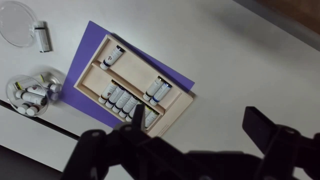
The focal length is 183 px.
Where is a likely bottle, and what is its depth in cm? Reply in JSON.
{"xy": [43, 40], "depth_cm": 49.6}
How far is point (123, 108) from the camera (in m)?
0.54
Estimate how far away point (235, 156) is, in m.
0.09
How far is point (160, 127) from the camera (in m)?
0.57
